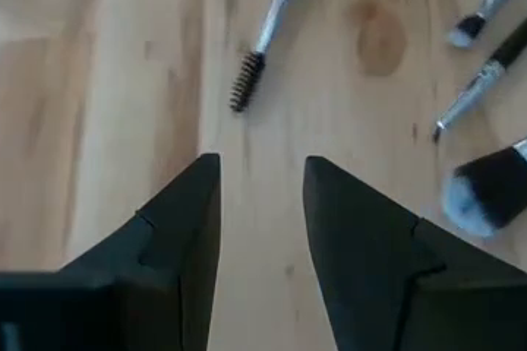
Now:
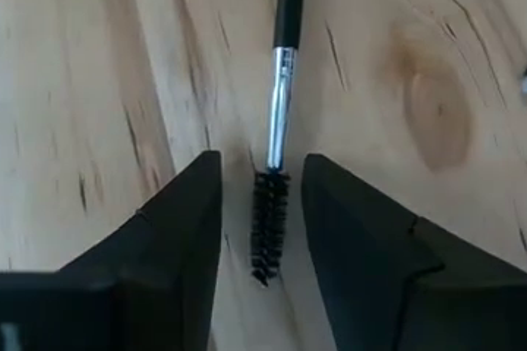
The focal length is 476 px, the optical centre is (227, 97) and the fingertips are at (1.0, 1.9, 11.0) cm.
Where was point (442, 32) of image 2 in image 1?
out of view
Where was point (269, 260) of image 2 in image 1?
[242, 102]
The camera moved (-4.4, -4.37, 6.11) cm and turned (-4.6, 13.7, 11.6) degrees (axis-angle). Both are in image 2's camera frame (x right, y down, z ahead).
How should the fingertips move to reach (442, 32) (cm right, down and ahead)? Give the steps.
Same point in image 1: out of view, so can't triangulate
Depth by eye: about 12.2 cm
Right of the camera = (x - centre x) * depth / focal length = (442 - 227) * 12.2 / 476 = 5.5 cm
Down from the camera = (y - centre y) * depth / focal length = (32 - 97) * 12.2 / 476 = -1.7 cm
Offset = (right, down, depth) - fingertips = (5.5, -1.7, 12.2) - (1.0, 1.9, 11.0) = (4.5, -3.6, 1.2) cm
Would closing now pinch that exact spot? no
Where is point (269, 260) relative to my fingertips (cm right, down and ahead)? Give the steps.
Same point in image 1: (242, 102)
Lens distortion: small
Without the rotation = (242, 102) rotated by (4.6, -13.7, -11.6) degrees = (124, 72)
Shift in y = 72 - 260 = -188 px
Pixels from centre = 72 - 97 = -25 px
Depth = (focal length * move down - pixels from centre * move ahead) / shift = (476 * (-4.37) - (-25) * 6.11) / (-188) = (-2080.12 - (-152.75)) / (-188) = -1927.37 / (-188) = 10.3 cm
Right of the camera = (x - centre x) * depth / focal length = (269 - 227) * 10.3 / 476 = 0.9 cm
Down from the camera = (y - centre y) * depth / focal length = (260 - 97) * 10.3 / 476 = 3.5 cm
Offset = (right, down, depth) - fingertips = (0.9, 3.5, 10.3) - (1.0, 1.9, 11.0) = (-0.1, 1.6, -0.7) cm
Would closing now pinch that exact spot? maybe
